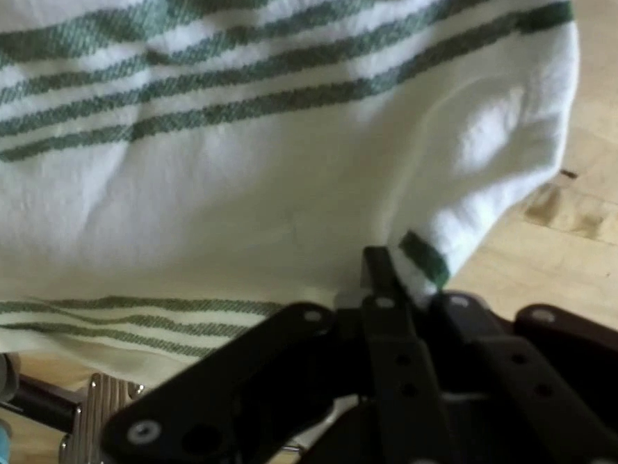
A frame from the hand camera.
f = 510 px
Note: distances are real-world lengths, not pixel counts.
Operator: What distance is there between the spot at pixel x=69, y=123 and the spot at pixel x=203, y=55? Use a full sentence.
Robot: Measured point to point, the spot at pixel x=69, y=123 and the spot at pixel x=203, y=55 are 54 mm apart.
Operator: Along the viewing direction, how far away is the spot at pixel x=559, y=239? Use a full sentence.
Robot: Relative to the camera, the spot at pixel x=559, y=239 sits at a depth of 251 mm.
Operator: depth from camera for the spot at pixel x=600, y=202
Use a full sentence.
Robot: The estimated depth of the spot at pixel x=600, y=202 from the camera is 231 mm.
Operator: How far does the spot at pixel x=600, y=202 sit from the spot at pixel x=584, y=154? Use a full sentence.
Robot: Measured point to point, the spot at pixel x=584, y=154 and the spot at pixel x=600, y=202 are 34 mm apart.
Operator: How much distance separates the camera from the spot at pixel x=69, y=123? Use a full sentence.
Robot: The distance between the lens and the spot at pixel x=69, y=123 is 173 mm.
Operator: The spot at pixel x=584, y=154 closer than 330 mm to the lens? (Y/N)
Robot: Y.
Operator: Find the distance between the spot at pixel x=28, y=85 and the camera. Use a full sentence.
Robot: Looking through the camera, the spot at pixel x=28, y=85 is about 163 mm away.
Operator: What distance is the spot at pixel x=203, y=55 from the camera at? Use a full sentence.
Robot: From the lens, the spot at pixel x=203, y=55 is about 161 mm away.
